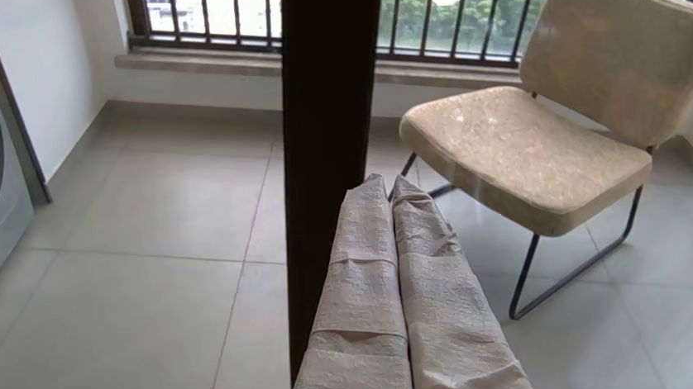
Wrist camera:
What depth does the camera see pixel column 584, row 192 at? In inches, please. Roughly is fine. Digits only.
55
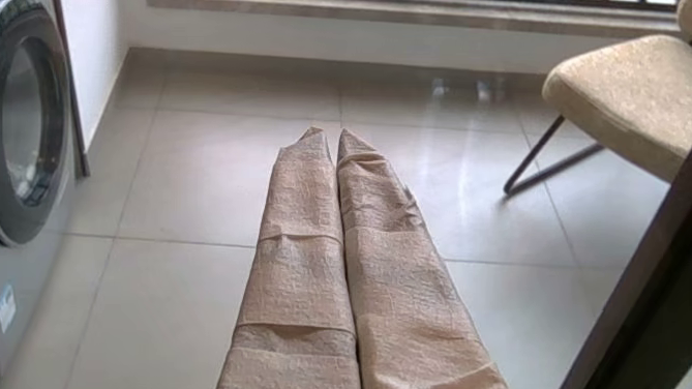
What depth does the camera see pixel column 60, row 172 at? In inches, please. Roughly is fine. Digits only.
56
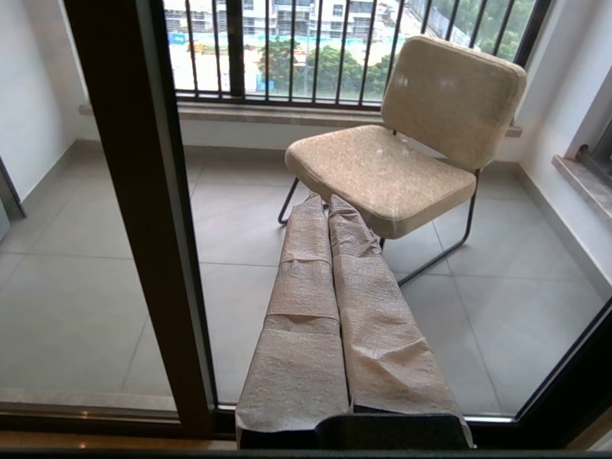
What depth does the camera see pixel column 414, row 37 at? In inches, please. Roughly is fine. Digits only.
66
